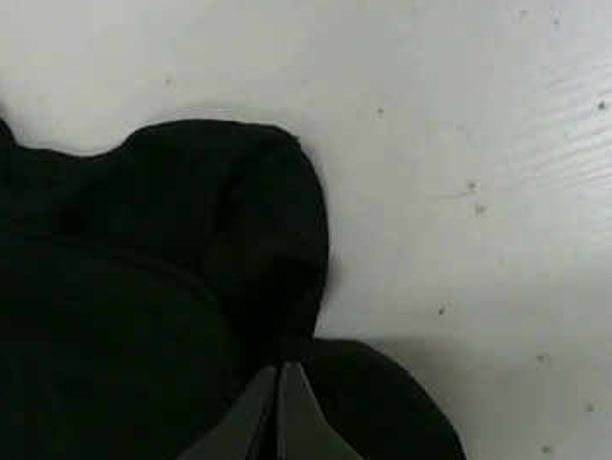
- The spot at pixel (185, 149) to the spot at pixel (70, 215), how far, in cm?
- The spot at pixel (70, 215) lies at a distance from the spot at pixel (185, 149) of about 6.8 cm.
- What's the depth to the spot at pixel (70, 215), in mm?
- Looking through the camera, the spot at pixel (70, 215) is about 291 mm away.
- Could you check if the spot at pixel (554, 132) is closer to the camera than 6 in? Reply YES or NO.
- NO
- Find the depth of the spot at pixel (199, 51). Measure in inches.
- Measured from the camera, the spot at pixel (199, 51) is 10.8 in away.
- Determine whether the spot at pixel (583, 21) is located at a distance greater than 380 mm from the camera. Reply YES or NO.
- NO
